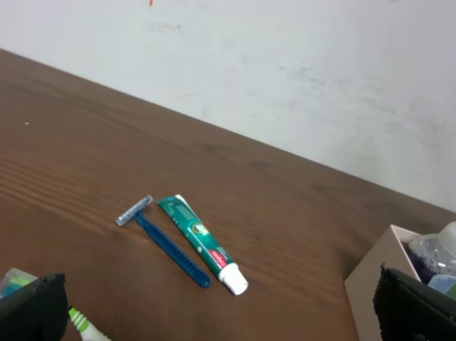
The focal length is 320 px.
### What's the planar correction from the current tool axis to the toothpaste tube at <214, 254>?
left by 1 mm / down by 138 mm

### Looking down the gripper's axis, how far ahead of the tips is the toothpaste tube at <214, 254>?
around 180 mm

